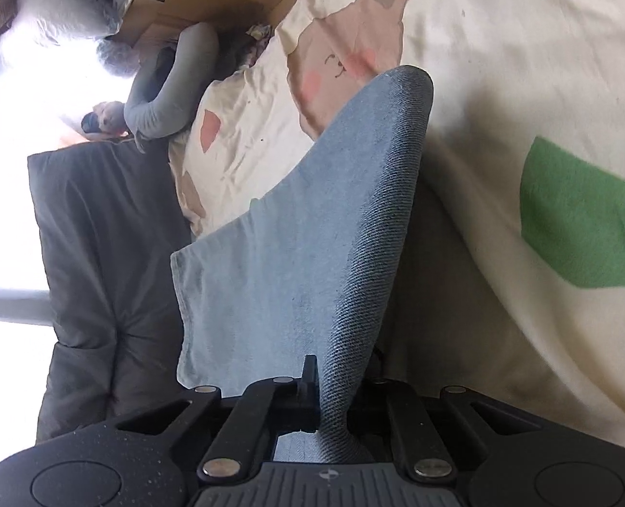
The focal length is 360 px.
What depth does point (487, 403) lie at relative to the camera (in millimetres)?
73

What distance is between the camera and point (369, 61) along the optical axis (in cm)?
24.6

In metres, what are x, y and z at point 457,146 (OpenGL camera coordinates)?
(0.072, 0.055, -0.164)

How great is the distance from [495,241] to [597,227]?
46 millimetres

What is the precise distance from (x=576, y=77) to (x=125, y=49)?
889 mm

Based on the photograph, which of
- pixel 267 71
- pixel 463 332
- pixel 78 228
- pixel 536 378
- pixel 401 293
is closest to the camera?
pixel 536 378

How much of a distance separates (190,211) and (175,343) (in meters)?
0.319

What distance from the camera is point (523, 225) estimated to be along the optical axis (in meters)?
0.129

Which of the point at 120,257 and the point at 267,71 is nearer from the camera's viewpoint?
the point at 267,71

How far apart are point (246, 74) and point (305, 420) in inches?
22.74

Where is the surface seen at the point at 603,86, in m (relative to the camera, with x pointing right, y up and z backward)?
(0.112, 0.069, -0.093)

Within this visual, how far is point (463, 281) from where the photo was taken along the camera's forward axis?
0.482 ft

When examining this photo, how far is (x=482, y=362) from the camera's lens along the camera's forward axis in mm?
133

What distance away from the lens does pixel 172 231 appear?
2.557 feet

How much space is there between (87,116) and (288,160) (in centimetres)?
74.1

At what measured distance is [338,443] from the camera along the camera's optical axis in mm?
86

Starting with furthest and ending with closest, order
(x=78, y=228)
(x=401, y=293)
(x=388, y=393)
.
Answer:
1. (x=78, y=228)
2. (x=401, y=293)
3. (x=388, y=393)

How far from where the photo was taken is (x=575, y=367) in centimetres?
9.3

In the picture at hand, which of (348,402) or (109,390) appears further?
(109,390)

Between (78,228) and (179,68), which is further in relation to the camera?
(78,228)

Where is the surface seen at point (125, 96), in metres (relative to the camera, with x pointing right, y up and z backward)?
(-0.498, 0.422, -0.787)

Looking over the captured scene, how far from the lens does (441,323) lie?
152 mm

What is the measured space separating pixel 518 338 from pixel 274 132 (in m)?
0.369
